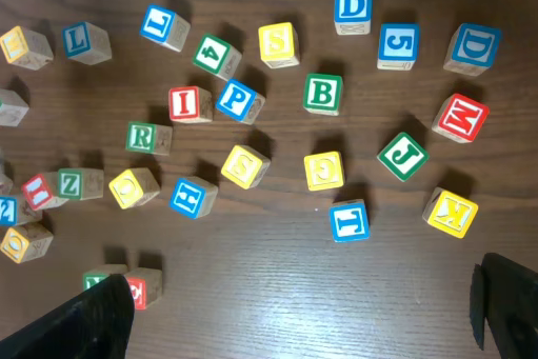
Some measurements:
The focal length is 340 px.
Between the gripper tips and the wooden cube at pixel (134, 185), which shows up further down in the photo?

The gripper tips

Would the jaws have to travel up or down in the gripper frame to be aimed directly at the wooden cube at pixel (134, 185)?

Down

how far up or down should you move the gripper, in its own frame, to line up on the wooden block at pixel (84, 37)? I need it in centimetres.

Up: 5.0 cm

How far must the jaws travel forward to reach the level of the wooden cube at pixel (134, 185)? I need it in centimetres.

22.0 cm

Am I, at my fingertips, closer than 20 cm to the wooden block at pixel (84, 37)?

No

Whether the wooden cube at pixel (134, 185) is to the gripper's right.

No

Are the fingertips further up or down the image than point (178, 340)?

Up

